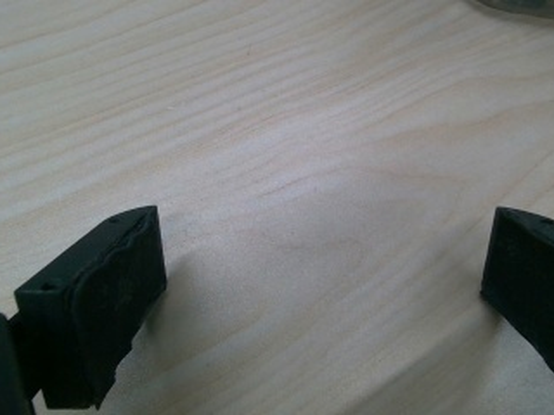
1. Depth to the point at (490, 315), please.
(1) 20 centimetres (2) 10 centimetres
2
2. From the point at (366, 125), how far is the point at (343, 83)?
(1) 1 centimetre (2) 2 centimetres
2
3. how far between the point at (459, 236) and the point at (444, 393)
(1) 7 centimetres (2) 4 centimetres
2
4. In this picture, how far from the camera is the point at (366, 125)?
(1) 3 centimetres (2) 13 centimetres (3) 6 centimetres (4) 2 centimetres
2
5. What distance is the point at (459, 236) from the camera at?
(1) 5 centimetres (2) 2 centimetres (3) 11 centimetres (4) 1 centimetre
3
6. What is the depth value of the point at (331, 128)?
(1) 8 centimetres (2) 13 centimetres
2
